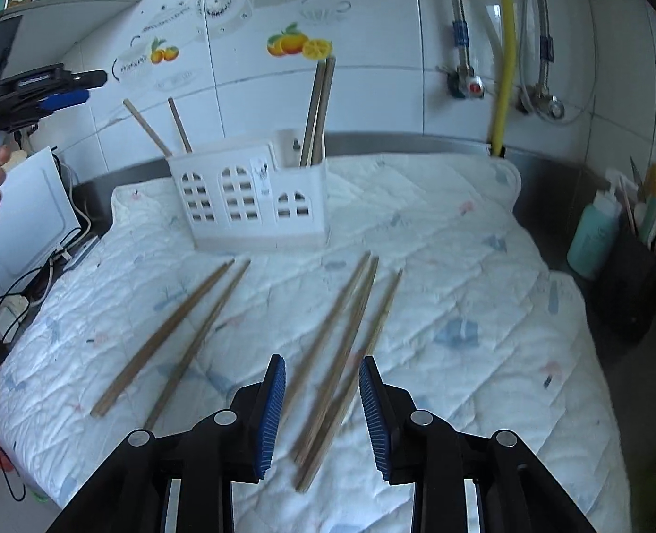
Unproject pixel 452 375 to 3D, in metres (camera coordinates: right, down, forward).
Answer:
(0.102, 0.086, 0.209)

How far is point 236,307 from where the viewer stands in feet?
0.959

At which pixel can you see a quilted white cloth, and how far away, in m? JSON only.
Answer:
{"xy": [438, 272], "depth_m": 0.315}

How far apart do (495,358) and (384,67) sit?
412 mm

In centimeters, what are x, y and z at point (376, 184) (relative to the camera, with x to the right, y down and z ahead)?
(7.6, -12.9, 44.0)

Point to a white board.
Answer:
(27, 216)

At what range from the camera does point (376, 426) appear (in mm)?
81

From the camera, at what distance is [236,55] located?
36.6 centimetres

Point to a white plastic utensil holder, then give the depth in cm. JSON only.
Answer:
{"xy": [250, 202], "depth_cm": 33.2}

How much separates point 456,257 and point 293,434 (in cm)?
27.4

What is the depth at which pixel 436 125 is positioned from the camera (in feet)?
1.320

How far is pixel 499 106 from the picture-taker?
0.344m

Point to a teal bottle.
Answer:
(592,239)

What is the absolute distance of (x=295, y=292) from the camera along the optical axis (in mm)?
304

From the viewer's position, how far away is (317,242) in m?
0.365

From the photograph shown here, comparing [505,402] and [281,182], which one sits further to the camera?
[281,182]

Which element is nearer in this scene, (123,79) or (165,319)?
(165,319)

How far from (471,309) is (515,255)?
0.463ft

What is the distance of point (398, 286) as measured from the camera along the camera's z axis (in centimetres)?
30.0

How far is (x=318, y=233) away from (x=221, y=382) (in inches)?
8.30

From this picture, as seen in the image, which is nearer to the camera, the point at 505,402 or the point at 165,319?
the point at 505,402
